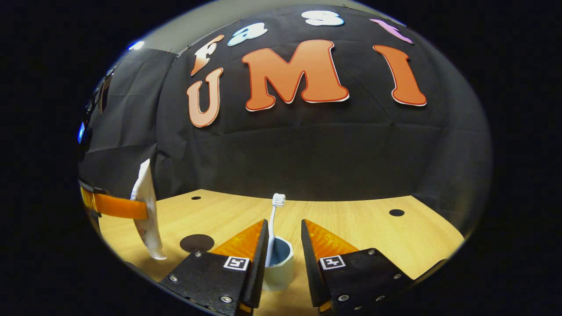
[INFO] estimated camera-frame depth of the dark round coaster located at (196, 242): 24.5 centimetres.
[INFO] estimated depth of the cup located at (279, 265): 11.4 centimetres.
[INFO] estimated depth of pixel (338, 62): 31.3 centimetres.
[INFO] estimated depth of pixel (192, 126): 58.3 centimetres.
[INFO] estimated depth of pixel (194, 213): 41.3 centimetres.
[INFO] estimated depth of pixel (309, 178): 48.2 centimetres.
